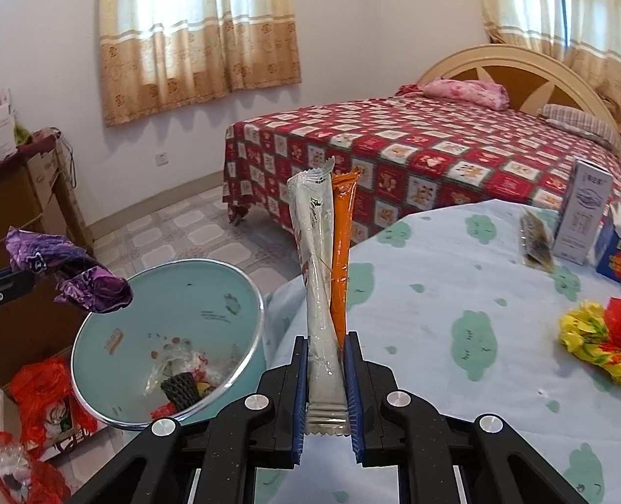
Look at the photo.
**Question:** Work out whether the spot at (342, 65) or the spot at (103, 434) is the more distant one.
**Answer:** The spot at (342, 65).

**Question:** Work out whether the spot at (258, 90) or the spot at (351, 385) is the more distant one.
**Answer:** The spot at (258, 90).

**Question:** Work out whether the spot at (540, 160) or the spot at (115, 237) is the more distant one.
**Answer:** The spot at (115, 237).

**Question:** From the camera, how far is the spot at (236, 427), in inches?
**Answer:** 2.5 inches.

